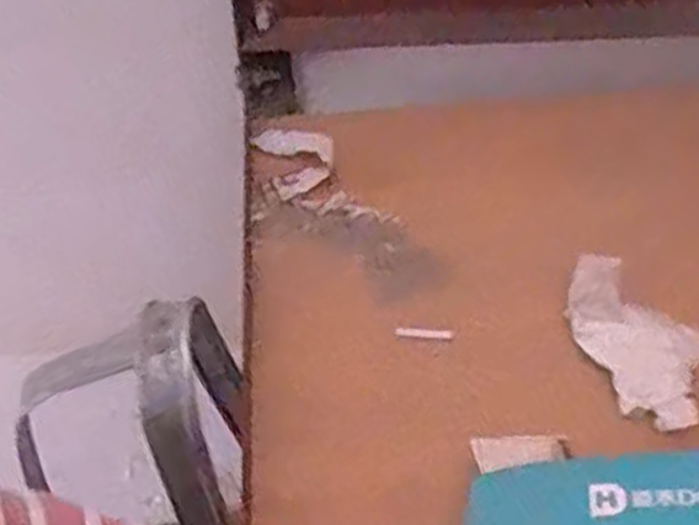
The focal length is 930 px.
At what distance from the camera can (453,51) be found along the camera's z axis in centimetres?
73.5

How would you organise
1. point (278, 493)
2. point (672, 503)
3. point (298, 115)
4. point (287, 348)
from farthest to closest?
point (298, 115) → point (287, 348) → point (278, 493) → point (672, 503)

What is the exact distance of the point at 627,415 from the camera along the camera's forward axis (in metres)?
0.536

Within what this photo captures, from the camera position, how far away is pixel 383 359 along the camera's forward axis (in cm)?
57.7

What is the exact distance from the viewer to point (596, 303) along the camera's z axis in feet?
1.926

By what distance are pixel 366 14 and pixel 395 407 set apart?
0.329 meters

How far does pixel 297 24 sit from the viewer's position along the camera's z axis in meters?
0.738

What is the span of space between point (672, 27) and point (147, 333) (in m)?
0.506

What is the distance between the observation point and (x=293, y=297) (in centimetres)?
60.7

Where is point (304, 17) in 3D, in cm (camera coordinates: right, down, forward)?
(-3.5, -19.1, 73.2)

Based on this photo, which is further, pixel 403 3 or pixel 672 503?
pixel 403 3

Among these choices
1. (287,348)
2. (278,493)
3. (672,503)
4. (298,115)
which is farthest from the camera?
(298,115)

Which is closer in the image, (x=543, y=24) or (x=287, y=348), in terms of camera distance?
(x=287, y=348)

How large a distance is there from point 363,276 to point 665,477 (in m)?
0.240

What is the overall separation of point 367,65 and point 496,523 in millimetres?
391

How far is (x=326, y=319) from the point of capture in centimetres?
59.4

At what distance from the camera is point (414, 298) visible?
0.611 meters

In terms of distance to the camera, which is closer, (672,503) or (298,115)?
(672,503)

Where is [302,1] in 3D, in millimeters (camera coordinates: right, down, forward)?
(-37, -203, 731)

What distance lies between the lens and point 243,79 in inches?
29.95

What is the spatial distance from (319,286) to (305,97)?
0.603 feet

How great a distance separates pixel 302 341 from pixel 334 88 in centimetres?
23.0

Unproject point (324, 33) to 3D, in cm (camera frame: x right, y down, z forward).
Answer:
(-2.0, -17.6, 72.2)
